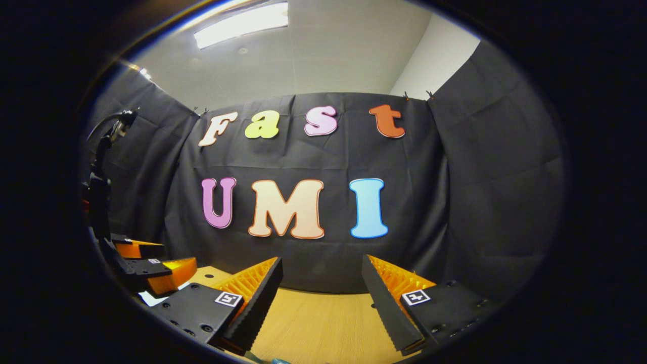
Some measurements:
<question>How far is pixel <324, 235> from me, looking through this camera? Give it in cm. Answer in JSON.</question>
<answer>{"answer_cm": 68.1}</answer>
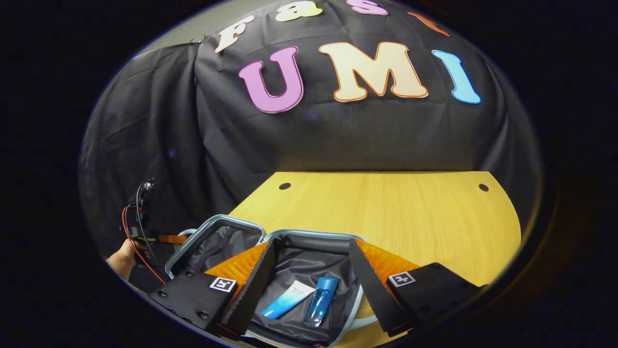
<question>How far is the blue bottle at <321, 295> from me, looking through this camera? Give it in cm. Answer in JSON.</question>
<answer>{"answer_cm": 20.8}</answer>
